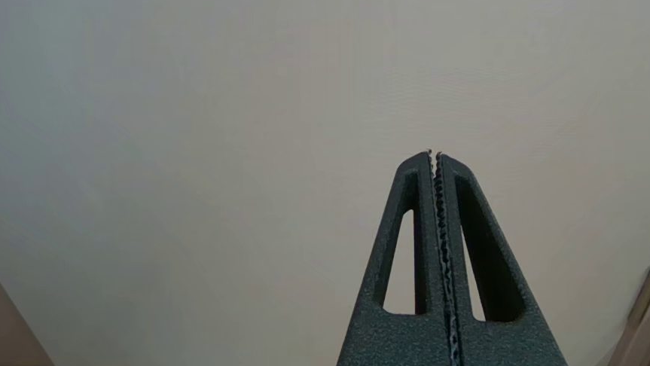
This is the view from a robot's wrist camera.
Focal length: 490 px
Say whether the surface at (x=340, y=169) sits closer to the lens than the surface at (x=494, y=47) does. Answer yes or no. no
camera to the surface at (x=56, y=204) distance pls Estimated at 62.7 centimetres.
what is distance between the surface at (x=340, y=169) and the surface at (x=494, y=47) Roughly 21.1 centimetres.
